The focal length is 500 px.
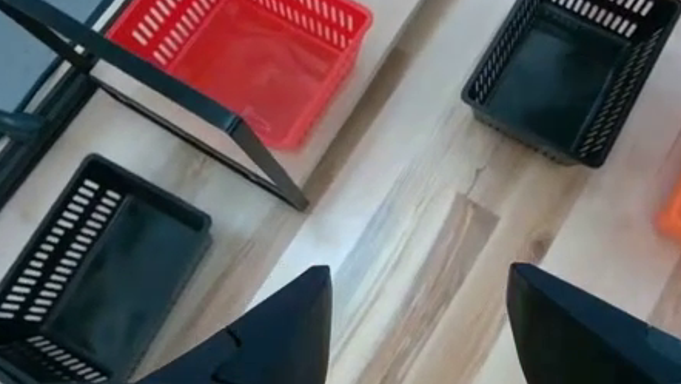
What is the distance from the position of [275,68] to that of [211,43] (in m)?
0.06

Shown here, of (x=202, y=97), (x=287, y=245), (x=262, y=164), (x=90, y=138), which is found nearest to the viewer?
(x=202, y=97)

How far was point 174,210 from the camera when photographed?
39.7cm

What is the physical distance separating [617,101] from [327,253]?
0.843 ft

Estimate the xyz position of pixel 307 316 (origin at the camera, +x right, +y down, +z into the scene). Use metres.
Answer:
(-0.005, 0.020, 0.081)

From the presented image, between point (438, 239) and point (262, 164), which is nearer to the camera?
point (262, 164)

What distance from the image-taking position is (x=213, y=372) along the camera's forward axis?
62mm

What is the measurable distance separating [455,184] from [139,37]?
263mm

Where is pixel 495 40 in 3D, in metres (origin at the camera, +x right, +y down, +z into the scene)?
(0.120, -0.117, 0.380)

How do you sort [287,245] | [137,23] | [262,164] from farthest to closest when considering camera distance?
[287,245], [137,23], [262,164]

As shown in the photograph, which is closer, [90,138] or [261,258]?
[261,258]

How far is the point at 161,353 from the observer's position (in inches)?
15.59

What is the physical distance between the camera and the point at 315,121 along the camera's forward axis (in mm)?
370

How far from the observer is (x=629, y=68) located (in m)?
0.39

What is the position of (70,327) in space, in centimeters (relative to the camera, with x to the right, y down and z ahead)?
(-21.5, 10.8, 40.7)

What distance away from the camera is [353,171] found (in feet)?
1.37

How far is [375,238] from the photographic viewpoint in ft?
1.32

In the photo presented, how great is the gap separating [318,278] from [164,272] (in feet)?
1.13

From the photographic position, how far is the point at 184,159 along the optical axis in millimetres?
435

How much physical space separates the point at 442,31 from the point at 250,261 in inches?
10.21

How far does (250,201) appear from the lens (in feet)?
1.38

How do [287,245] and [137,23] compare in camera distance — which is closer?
[137,23]

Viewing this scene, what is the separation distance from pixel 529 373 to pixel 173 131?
39.1 cm
